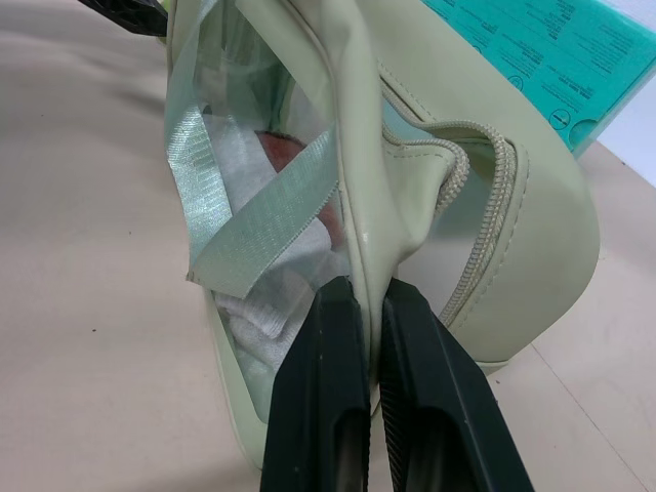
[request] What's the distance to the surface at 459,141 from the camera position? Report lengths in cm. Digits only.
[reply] 10.4
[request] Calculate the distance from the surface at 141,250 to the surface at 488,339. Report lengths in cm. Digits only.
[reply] 18.9
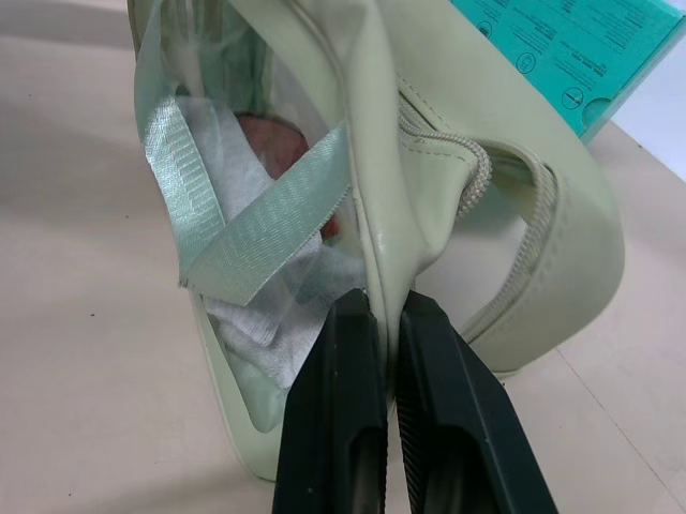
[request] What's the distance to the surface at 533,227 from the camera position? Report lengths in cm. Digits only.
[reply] 8.8
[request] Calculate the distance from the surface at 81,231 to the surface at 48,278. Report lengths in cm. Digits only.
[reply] 3.1
